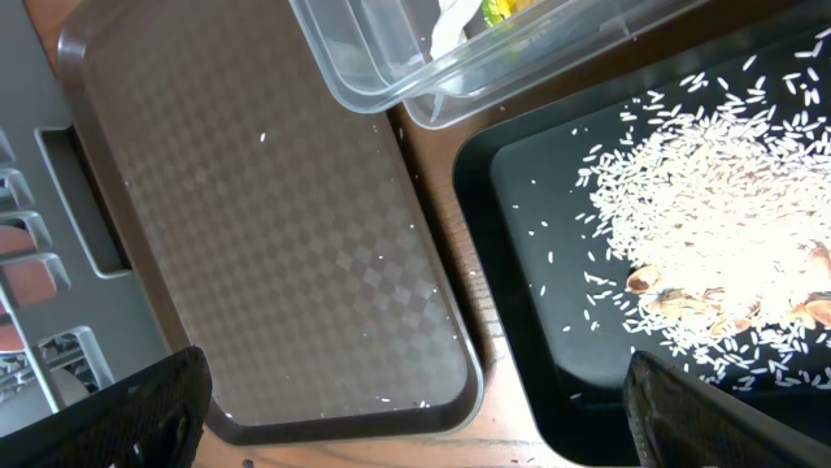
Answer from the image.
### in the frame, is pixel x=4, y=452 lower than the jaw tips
Yes.

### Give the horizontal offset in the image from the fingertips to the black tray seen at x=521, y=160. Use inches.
2.4 inches right.

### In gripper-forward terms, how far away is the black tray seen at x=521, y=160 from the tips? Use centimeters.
16.0 centimeters.

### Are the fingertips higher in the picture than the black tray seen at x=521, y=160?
No.

